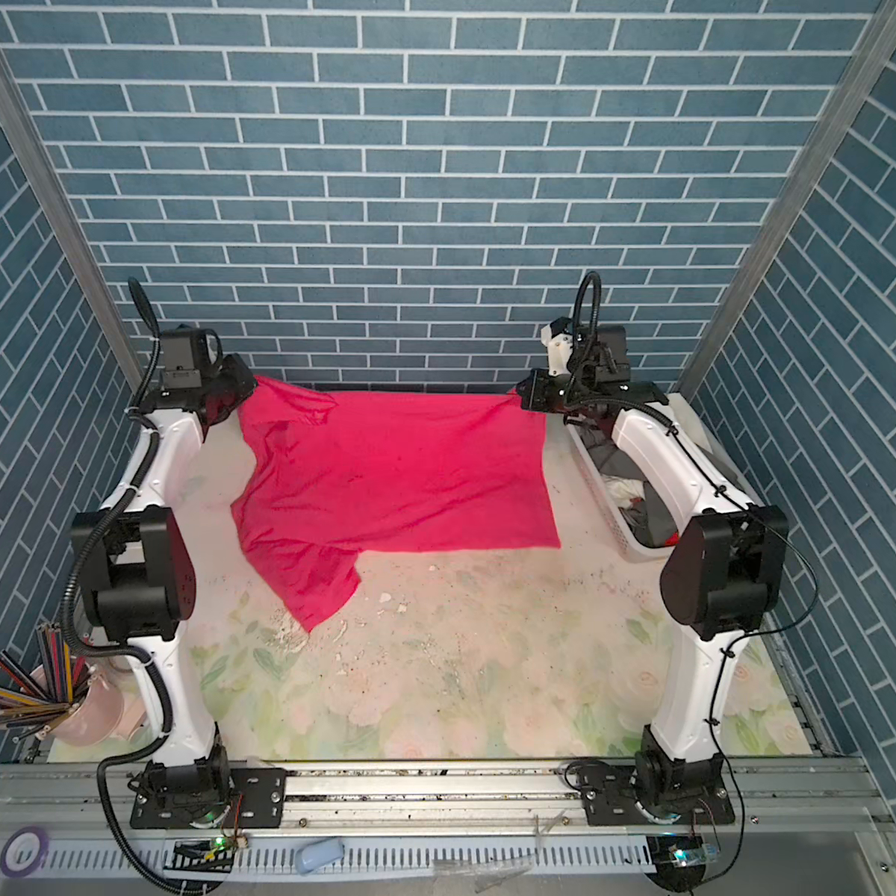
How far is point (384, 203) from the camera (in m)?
0.908
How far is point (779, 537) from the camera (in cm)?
51.4
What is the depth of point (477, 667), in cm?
87.1
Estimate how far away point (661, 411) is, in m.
0.662
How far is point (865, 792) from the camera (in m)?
0.778
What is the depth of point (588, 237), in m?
0.963
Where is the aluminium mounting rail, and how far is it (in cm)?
(776, 797), 77.0 cm
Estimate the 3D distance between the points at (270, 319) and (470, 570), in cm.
62.0
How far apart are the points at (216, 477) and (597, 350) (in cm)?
75.0
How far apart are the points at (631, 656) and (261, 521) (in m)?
0.671
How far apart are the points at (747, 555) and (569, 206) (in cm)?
63.1
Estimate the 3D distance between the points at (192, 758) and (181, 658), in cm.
13.3
